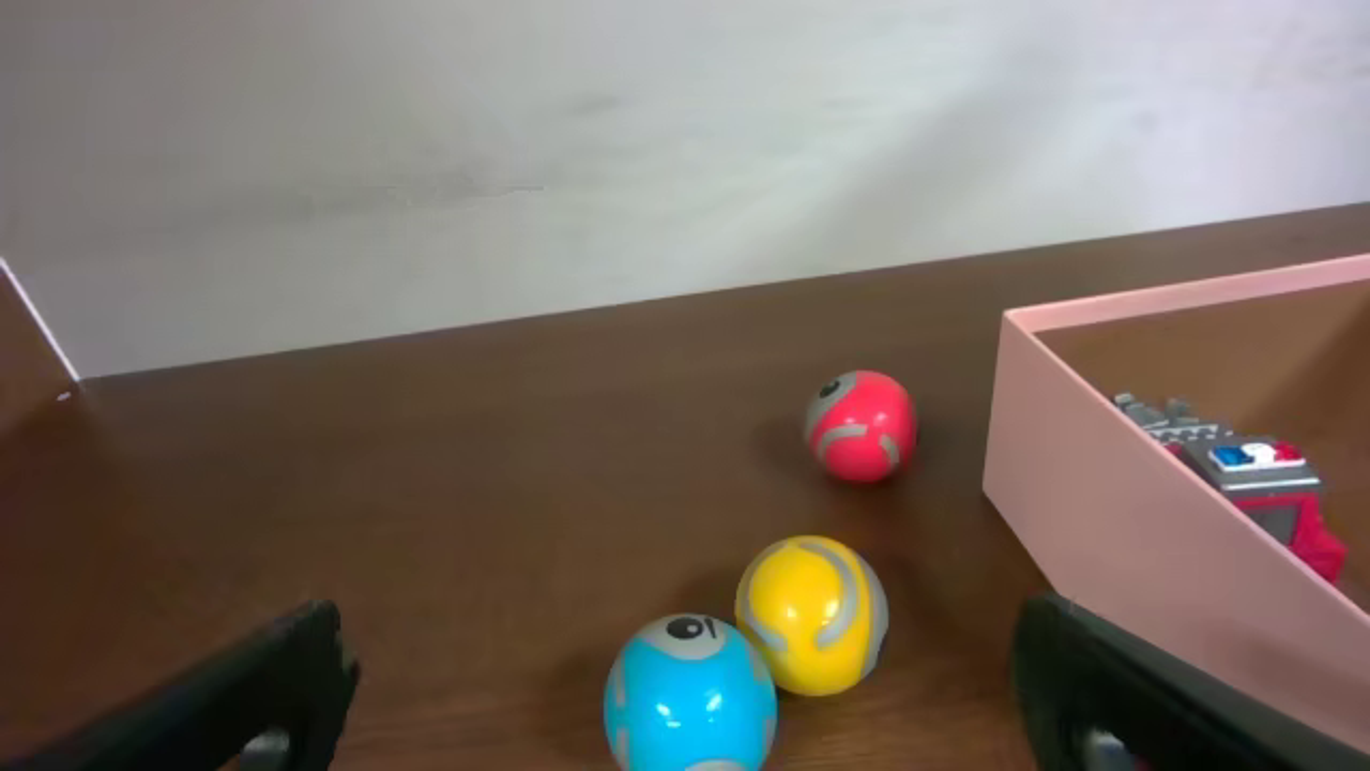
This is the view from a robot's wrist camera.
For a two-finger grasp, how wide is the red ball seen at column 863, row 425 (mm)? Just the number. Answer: 54
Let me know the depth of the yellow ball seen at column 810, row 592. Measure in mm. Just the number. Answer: 250
